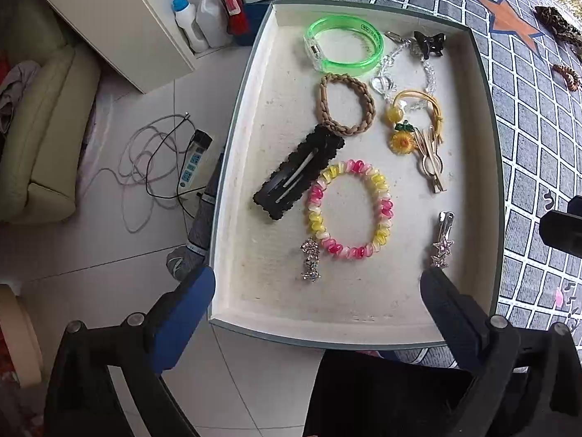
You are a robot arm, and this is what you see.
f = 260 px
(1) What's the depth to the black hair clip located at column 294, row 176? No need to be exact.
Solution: Around 19 cm.
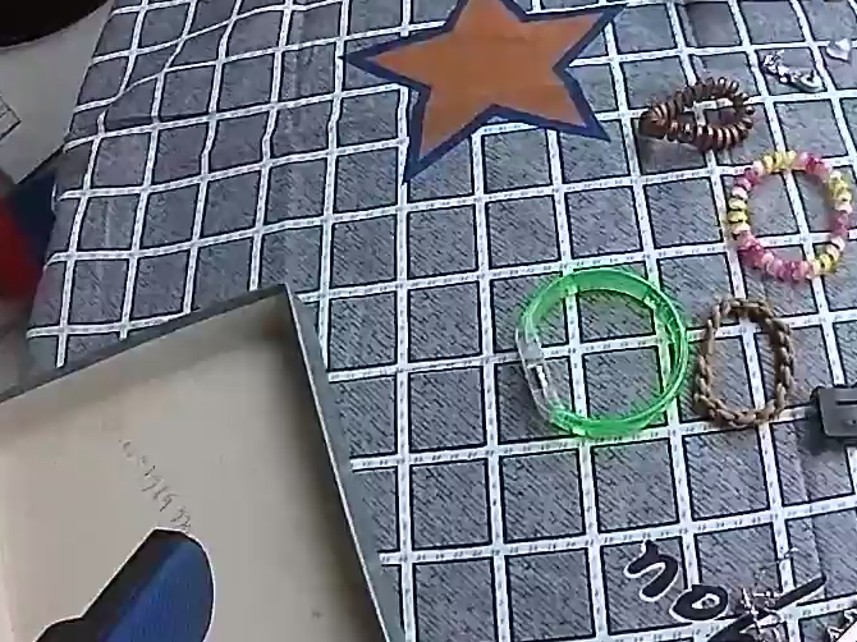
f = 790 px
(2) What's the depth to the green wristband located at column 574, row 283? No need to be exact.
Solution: Around 37 cm.
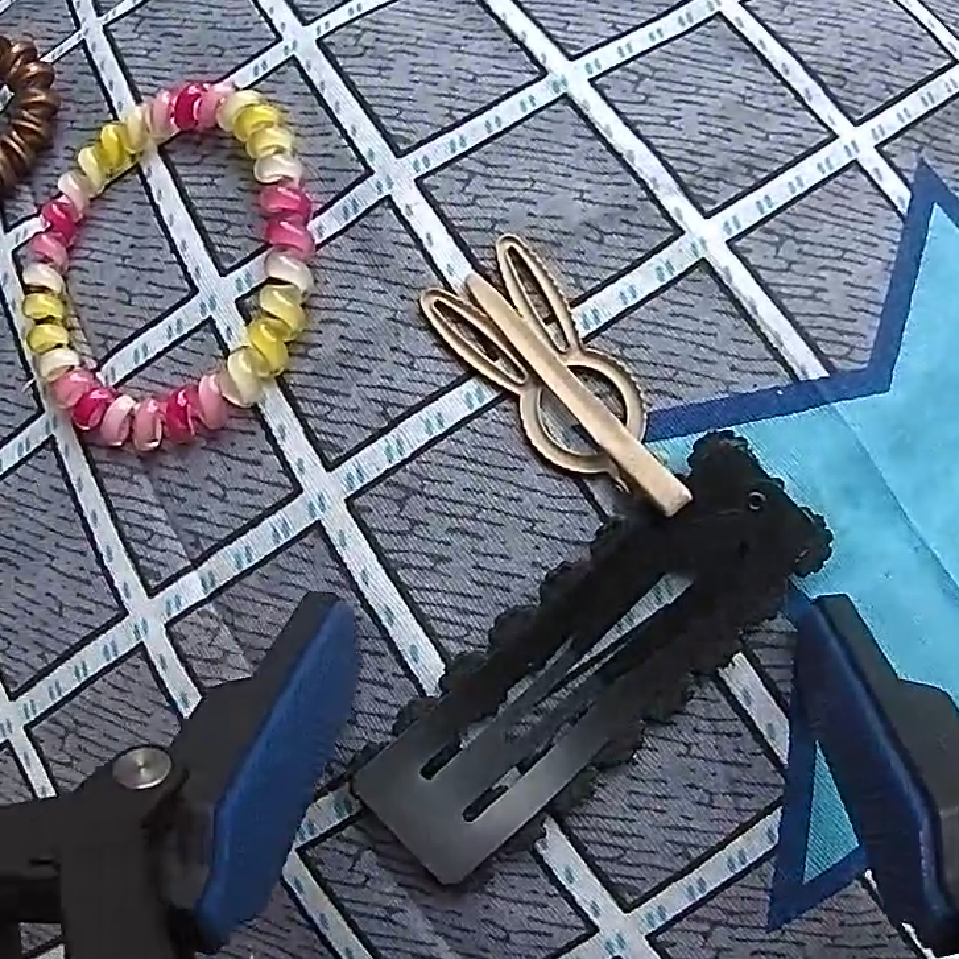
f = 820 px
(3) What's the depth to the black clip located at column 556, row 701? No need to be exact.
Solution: Around 12 cm.
